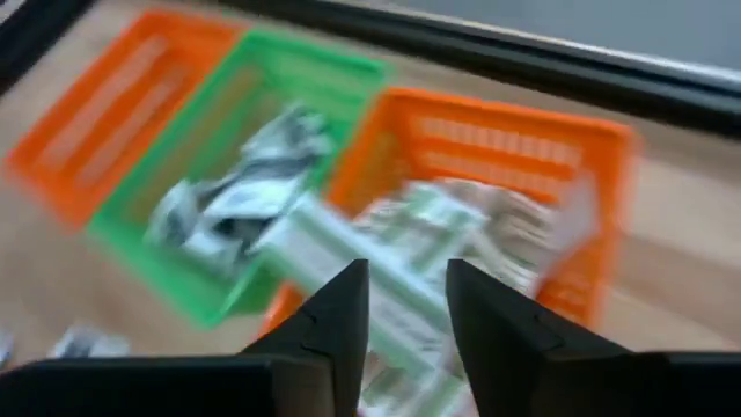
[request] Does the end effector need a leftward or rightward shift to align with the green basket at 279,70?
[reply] left
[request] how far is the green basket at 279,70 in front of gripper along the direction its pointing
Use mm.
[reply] 166 millimeters
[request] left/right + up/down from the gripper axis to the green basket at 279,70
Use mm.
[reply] left by 75 millimeters, up by 54 millimeters
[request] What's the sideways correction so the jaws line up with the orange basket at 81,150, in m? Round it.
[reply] left by 0.23 meters
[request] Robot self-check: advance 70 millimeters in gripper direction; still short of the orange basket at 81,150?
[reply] yes
